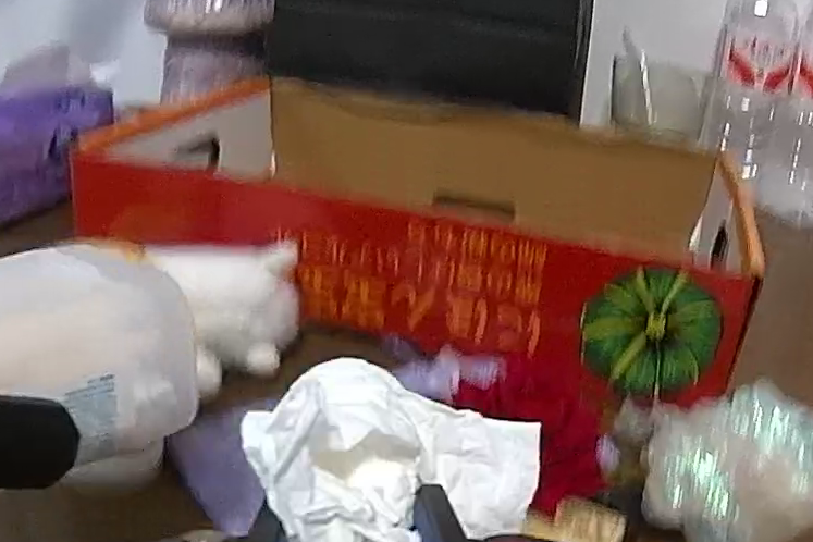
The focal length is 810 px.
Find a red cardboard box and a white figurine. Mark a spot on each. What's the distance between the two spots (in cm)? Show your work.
Red cardboard box: at (440, 223), depth ≈ 32.7 cm
White figurine: at (241, 292), depth ≈ 32.3 cm
Gap across the image ≈ 8.5 cm
Depth gap = 32.7 - 32.3 = 0.4 cm
Straight-line distance = sqrt(gap across the image^2 + depth gap^2) = sqrt(8.5^2 + 0.4^2) = 8.5 cm
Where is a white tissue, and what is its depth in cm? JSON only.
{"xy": [343, 454], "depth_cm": 12.9}
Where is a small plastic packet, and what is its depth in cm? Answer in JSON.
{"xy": [748, 469], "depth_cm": 22.5}
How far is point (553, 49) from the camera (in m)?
0.565
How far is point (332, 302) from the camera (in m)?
0.363
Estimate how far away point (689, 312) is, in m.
0.304
